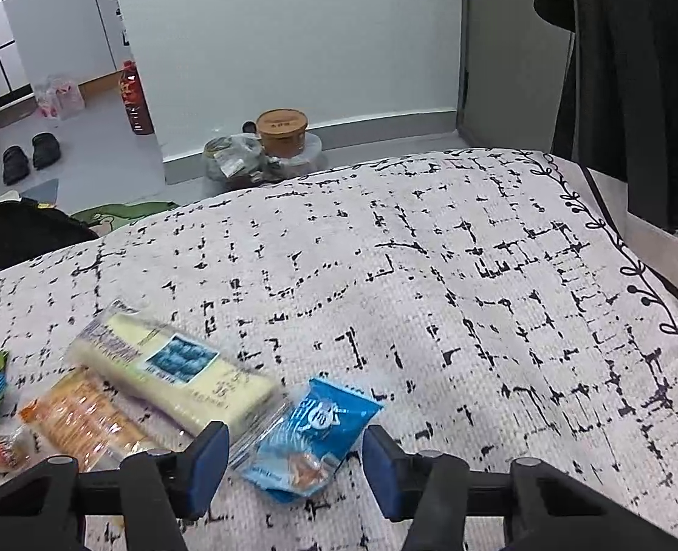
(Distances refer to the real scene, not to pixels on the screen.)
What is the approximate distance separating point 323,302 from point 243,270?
66 mm

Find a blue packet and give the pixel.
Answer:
[314,434]

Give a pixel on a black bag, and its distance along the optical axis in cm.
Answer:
[10,240], 83.3 cm

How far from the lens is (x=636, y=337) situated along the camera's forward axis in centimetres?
20.8

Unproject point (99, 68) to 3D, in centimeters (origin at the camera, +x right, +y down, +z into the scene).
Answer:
(-120.6, -112.2, 195.8)

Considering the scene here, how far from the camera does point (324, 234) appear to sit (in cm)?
28.0

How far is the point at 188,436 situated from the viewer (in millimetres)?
205

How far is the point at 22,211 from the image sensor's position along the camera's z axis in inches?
35.29

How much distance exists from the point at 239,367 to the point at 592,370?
0.183 m

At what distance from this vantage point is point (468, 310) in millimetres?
230

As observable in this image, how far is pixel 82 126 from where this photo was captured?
1.718m

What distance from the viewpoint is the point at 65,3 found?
1.655m

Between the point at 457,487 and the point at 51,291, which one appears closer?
the point at 457,487

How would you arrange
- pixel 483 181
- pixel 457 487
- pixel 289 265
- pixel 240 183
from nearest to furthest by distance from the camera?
pixel 457 487 < pixel 289 265 < pixel 483 181 < pixel 240 183

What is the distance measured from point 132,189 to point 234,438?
4.207 ft

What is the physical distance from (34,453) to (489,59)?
130.4cm

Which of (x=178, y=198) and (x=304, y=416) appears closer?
(x=304, y=416)

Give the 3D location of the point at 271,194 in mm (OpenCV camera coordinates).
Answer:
(-49, -61, 332)

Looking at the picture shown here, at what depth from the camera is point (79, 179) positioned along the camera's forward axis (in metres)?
1.366
